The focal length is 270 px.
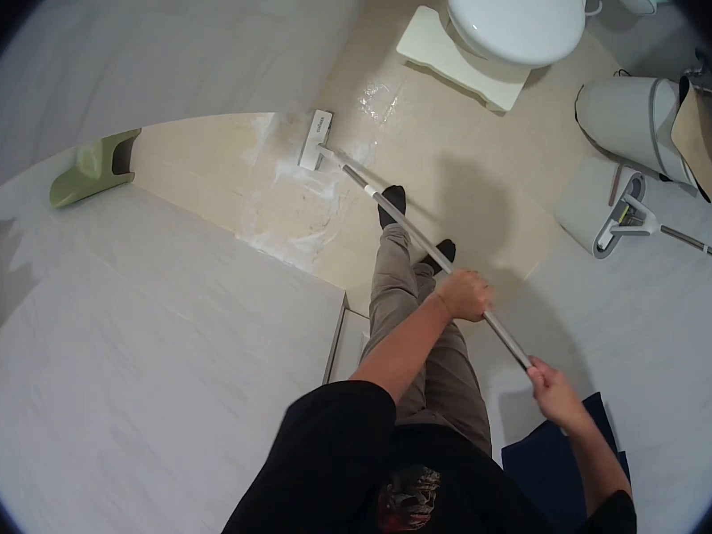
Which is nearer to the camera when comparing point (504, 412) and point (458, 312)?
point (458, 312)

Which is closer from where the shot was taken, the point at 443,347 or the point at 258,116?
the point at 443,347

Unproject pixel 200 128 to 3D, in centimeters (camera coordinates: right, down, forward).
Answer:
(-69.0, -62.6, 96.1)

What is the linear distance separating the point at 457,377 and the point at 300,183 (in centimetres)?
85.2

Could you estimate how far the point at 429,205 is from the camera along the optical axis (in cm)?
100.3

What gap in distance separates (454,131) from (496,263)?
57.2cm

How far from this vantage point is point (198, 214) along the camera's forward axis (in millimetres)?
1126

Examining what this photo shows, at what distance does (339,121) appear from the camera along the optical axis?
89.1cm

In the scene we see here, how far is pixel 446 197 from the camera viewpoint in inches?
38.63

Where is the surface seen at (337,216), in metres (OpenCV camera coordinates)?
(-0.073, -0.202, 1.070)

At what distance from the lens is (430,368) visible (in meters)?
0.615

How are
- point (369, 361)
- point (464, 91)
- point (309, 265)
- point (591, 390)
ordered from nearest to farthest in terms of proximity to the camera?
point (369, 361) → point (591, 390) → point (464, 91) → point (309, 265)

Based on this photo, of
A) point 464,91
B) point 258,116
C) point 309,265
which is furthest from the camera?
point 309,265

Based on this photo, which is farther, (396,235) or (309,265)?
(309,265)

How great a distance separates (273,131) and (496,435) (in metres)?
1.439

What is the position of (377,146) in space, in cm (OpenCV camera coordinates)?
(7.5, -43.3, 91.5)

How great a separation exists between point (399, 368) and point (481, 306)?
0.204 metres

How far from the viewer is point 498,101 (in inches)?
24.83

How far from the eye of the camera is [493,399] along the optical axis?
88.3 cm

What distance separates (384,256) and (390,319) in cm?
30.3

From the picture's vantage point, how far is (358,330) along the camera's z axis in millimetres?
1192

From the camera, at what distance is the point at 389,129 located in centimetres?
88.0

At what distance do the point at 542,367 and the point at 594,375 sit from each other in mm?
473
